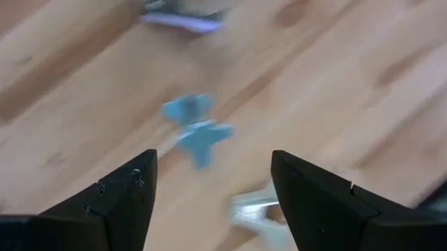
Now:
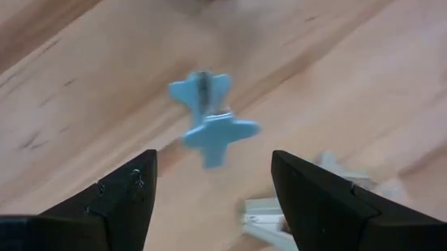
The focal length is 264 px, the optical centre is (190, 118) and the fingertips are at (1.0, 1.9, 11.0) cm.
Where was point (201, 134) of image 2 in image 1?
[191, 138]
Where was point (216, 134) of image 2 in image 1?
[203, 137]
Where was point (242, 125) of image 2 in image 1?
[225, 130]
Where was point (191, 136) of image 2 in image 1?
[183, 139]
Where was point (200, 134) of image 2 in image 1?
[190, 138]
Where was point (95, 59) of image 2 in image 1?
[104, 89]
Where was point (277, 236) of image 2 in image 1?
[263, 226]
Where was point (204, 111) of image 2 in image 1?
[192, 121]
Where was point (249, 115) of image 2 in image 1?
[229, 123]
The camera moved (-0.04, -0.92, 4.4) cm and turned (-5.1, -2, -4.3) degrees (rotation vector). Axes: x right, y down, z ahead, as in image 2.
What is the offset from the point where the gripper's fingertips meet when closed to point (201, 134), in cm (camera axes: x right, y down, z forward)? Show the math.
Same point in image 1: (191, 138)
Lens distortion: small
Without the rotation = (191, 138) rotated by (5.1, 2, 4.3) degrees = (200, 115)
Disparity in y = 115 − 134 = -19 px
Pixels from centre = 115 − 118 = -3 px
Depth = (focal length × move down − pixels from centre × move ahead) ÷ disparity = (264 × (-0.92) − (-3) × 4.4) ÷ (-19) = (-242.88 − (-13.2)) ÷ (-19) = -229.68 ÷ (-19) = 12.1 cm
Right of the camera = (x − centre x) × depth ÷ focal length = (201 − 190) × 12.1 ÷ 264 = 0.5 cm
Down from the camera = (y − centre y) × depth ÷ focal length = (134 − 118) × 12.1 ÷ 264 = 0.7 cm
Offset = (right, down, depth) − fingertips = (0.5, 0.7, 12.1) − (1.0, 1.9, 11.0) = (-0.5, -1.2, 1.1) cm
Would closing now pinch that exact spot? maybe
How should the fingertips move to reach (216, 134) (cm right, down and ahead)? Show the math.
Same point in image 1: (203, 137)
Lens distortion: small
Without the rotation = (203, 137) rotated by (5.1, 2, 4.3) degrees = (212, 115)
Disparity in y = 115 − 134 = -19 px
Pixels from centre = 115 − 118 = -3 px
Depth = (focal length × move down − pixels from centre × move ahead) ÷ disparity = (264 × (-0.92) − (-3) × 4.4) ÷ (-19) = (-242.88 − (-13.2)) ÷ (-19) = -229.68 ÷ (-19) = 12.1 cm
Right of the camera = (x − centre x) × depth ÷ focal length = (216 − 190) × 12.1 ÷ 264 = 1.2 cm
Down from the camera = (y − centre y) × depth ÷ focal length = (134 − 118) × 12.1 ÷ 264 = 0.7 cm
Offset = (right, down, depth) − fingertips = (1.2, 0.7, 12.1) − (1.0, 1.9, 11.0) = (0.2, -1.2, 1.1) cm
Would closing now pinch that exact spot? maybe
